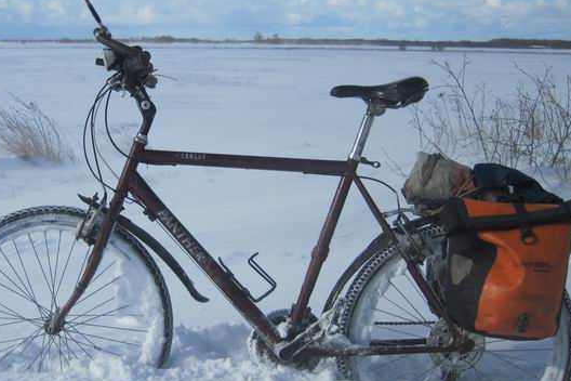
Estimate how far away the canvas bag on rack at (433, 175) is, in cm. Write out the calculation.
Endpoints: (402, 186), (470, 186)
True size ≈ 26.2 cm
Apparent size = 470 − 402 = 68 px
Focal length ≈ 560 px
Distance = focal length × true size ÷ apparent size = 560 × 26.2 ÷ 68 = 215.8 cm
